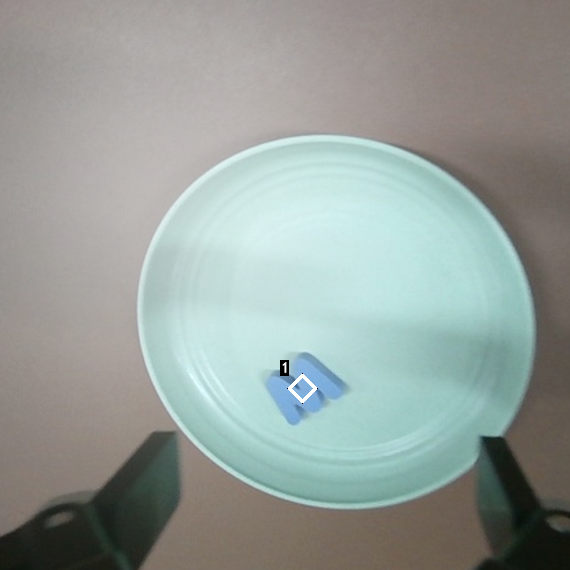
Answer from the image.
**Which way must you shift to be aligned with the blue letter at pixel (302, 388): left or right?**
left

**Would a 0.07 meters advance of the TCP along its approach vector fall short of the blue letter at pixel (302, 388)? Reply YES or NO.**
YES

